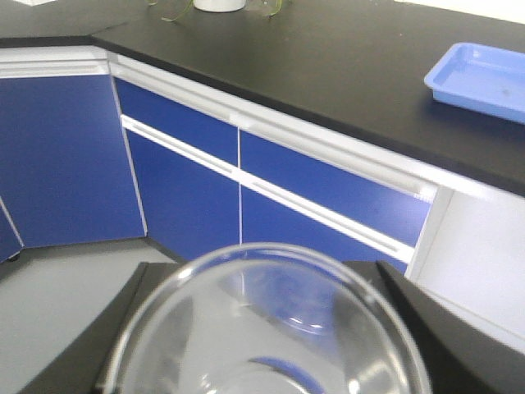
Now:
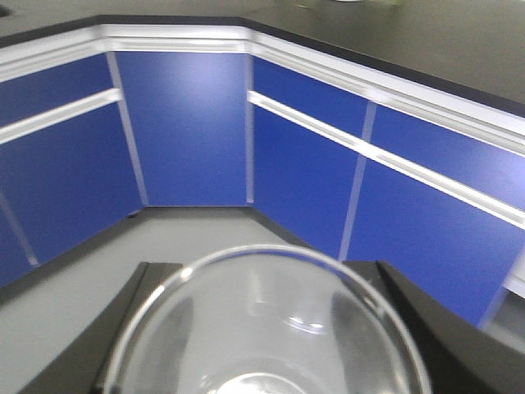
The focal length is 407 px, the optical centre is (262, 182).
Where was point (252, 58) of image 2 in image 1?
[115, 80]
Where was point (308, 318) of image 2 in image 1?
moved
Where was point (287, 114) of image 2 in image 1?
[162, 139]
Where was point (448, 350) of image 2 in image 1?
on the gripper
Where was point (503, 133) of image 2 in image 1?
[361, 161]
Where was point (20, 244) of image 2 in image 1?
out of view
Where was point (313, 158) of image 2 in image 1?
[196, 186]
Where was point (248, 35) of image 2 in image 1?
[105, 55]
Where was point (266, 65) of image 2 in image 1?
[129, 87]
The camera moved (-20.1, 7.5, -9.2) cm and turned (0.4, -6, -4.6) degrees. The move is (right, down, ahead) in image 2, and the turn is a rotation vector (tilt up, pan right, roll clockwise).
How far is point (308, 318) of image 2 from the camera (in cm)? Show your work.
Same point in image 1: it moved, so can't triangulate
Depth ~ 10.9 cm
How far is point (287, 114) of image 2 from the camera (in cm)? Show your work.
Same point in image 1: (162, 139)
Lens distortion: small
Without the rotation = (162, 139) rotated by (-0.4, 6, 4.6) degrees = (210, 137)
Shift in x = 210 - 287 = -77 px
Pixels from centre = 210 - 262 = -52 px
Depth = (focal length * move right - pixels from centre * move ahead) / shift = (407 * (-20.1) - (-52) * (-9.2)) / (-77) = (-8180.7 - 478.4) / (-77) = -8659.1 / (-77) = 112.5 cm
